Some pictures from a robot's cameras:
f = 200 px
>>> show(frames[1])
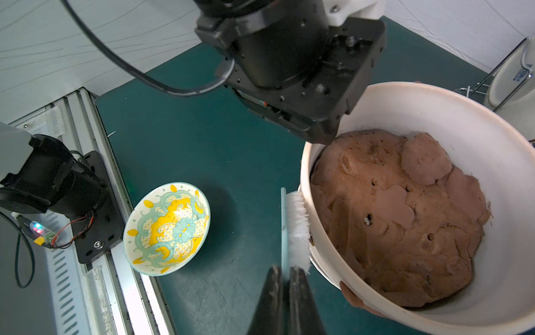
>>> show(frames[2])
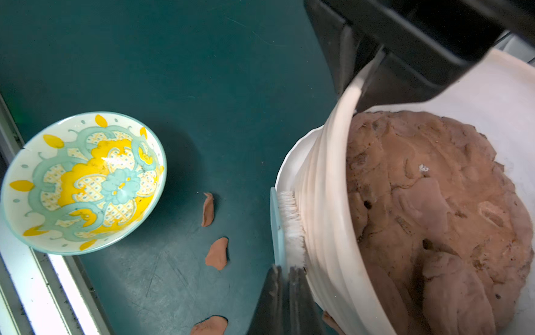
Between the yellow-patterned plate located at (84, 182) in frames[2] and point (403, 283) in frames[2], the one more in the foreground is point (403, 283) in frames[2].
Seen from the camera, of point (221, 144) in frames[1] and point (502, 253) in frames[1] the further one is point (221, 144) in frames[1].
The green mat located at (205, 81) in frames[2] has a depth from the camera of 30.8 cm.
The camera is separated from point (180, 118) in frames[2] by 28.6 cm.
